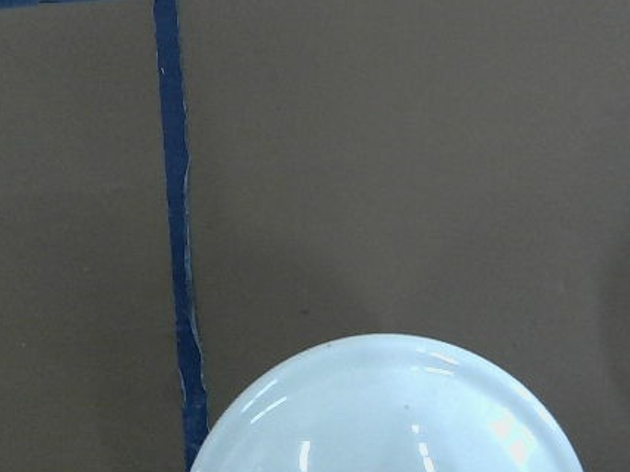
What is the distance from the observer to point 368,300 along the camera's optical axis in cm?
25.7

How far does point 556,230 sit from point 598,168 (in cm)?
2.9

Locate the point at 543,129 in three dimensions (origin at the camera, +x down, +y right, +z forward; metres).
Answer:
(-0.041, 0.088, 0.258)

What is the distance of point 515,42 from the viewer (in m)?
0.261

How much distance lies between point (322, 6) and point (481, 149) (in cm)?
8.4

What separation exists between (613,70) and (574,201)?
0.177ft

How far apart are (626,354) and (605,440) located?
0.032 metres

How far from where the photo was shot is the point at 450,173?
25.9 cm

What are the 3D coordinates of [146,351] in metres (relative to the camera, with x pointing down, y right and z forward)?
(0.043, -0.063, 0.261)

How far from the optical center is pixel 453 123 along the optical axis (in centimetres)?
26.0

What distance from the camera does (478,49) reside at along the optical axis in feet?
0.859

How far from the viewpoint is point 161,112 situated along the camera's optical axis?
0.267 m

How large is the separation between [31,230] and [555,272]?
199 millimetres

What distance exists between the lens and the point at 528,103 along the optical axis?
259 millimetres

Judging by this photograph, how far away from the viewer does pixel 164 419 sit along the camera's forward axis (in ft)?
0.848

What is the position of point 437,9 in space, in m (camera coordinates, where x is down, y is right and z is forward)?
(-0.089, 0.048, 0.264)

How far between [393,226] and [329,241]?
0.081 ft

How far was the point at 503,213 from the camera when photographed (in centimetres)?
25.7
